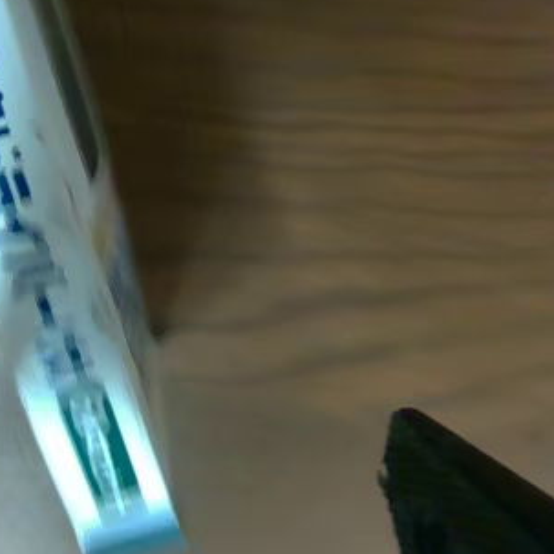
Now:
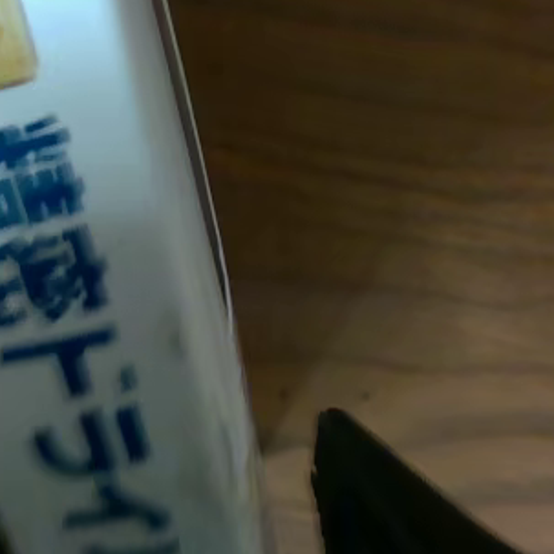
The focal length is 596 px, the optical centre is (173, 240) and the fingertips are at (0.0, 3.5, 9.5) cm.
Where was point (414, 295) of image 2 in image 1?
[253, 202]
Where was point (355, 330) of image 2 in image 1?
[212, 231]
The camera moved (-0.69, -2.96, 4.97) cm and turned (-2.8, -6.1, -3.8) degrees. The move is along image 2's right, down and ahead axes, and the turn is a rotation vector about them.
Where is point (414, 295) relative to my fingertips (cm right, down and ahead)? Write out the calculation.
In image 1: (253, 202)
Lens distortion: small
Without the rotation = (253, 202) rotated by (2.8, 6.1, 3.8) degrees = (323, 179)
Parallax in y = 179 - 295 = -116 px
Pixels from centre = 179 - 240 = -61 px
Depth = (focal length * move down - pixels from centre * move ahead) / parallax = (596 * (-2.96) - (-61) * 4.97) / (-116) = (-1764.16 - (-303.17)) / (-116) = -1460.99 / (-116) = 12.6 cm
Right of the camera = (x - centre x) * depth / focal length = (414 - 173) * 12.6 / 596 = 5.1 cm
Down from the camera = (y - centre y) * depth / focal length = (295 - 240) * 12.6 / 596 = 1.2 cm
From the fingertips = (right, down, depth) - fingertips = (5.1, 1.2, 12.6) - (0.0, 3.5, 9.5) = (5.1, -2.3, 3.1) cm
Between the fingers? no
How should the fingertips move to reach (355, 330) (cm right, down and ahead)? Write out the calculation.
In image 1: (212, 231)
Lens distortion: small
Without the rotation = (212, 231) rotated by (2.8, 6.1, 3.8) degrees = (278, 206)
Parallax in y = 206 - 330 = -124 px
Pixels from centre = 206 - 240 = -34 px
Depth = (focal length * move down - pixels from centre * move ahead) / parallax = (596 * (-2.96) - (-34) * 4.97) / (-124) = (-1764.16 - (-168.98)) / (-124) = -1595.18 / (-124) = 12.9 cm
Right of the camera = (x - centre x) * depth / focal length = (355 - 173) * 12.9 / 596 = 3.9 cm
Down from the camera = (y - centre y) * depth / focal length = (330 - 240) * 12.9 / 596 = 1.9 cm
From the fingertips = (right, down, depth) - fingertips = (3.9, 1.9, 12.9) - (0.0, 3.5, 9.5) = (3.9, -1.6, 3.4) cm
Between the fingers? no
